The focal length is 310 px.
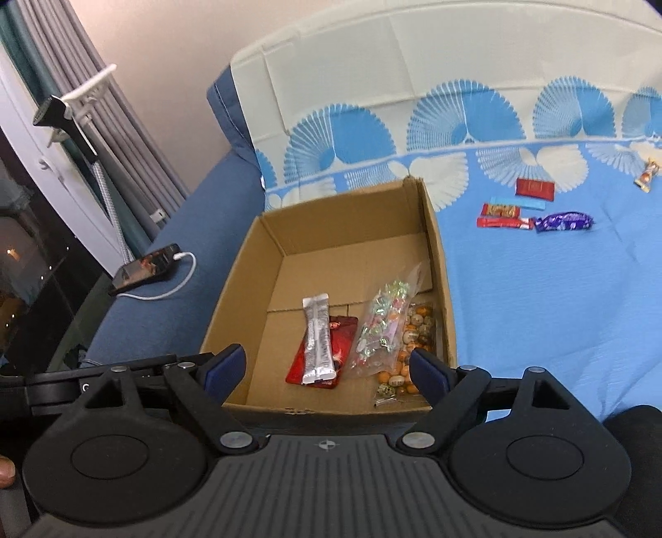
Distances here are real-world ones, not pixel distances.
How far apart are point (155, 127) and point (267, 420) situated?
1.126 meters

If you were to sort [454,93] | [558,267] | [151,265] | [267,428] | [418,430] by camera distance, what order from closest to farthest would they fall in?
[418,430]
[267,428]
[558,267]
[151,265]
[454,93]

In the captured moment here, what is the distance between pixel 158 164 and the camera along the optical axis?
98.5cm

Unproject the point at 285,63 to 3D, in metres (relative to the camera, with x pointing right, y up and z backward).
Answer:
(-0.101, 0.506, -0.601)

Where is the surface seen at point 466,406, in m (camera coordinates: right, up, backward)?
(0.035, -0.033, -0.068)

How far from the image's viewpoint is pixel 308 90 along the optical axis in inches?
24.57

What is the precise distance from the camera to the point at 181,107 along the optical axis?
870mm

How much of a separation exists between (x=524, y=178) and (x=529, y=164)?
64 millimetres

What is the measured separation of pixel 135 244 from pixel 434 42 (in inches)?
41.00

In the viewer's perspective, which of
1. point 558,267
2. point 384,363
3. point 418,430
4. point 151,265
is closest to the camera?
point 418,430

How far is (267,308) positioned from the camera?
19.87 inches

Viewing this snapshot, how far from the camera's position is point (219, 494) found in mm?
40

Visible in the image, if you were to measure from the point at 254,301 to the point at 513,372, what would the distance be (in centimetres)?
38.5

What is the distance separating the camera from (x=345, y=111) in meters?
0.625

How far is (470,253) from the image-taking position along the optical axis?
46.7cm

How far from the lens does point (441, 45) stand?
50.0 centimetres

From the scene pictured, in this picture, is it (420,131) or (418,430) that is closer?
(418,430)

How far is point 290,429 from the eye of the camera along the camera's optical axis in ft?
0.941

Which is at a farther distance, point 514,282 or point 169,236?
point 169,236

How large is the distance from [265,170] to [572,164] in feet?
2.404

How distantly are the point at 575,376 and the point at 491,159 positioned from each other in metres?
0.479

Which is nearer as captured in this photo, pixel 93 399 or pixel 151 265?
pixel 93 399

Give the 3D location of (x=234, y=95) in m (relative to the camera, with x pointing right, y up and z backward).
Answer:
(-0.237, 0.460, -0.660)
